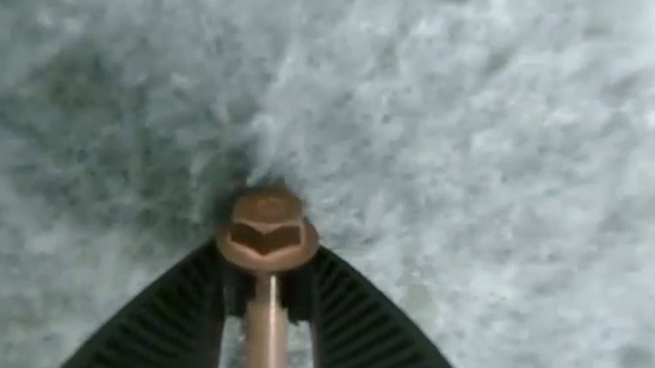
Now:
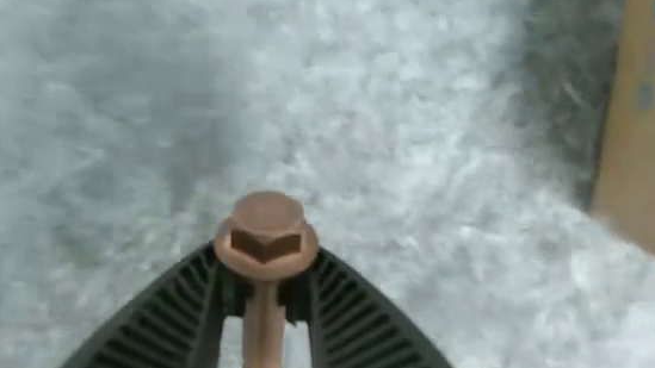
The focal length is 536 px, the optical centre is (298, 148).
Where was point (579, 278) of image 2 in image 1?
out of view
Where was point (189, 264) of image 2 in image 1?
on the gripper
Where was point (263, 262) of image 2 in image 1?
moved
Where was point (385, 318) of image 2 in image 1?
on the gripper
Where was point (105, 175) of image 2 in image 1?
[106, 26]
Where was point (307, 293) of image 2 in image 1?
on the gripper
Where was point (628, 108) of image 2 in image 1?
out of view
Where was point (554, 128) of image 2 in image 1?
out of view
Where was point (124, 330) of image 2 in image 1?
on the gripper
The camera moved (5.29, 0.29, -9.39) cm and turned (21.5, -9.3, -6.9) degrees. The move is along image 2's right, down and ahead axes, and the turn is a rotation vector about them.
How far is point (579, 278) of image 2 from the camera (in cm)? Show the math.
In image 1: out of view, so can't triangulate
Depth by eye ≈ 16.7 cm
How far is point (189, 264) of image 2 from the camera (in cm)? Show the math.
In image 1: it moves with the camera, so can't triangulate
Depth by eye ≈ 10.4 cm
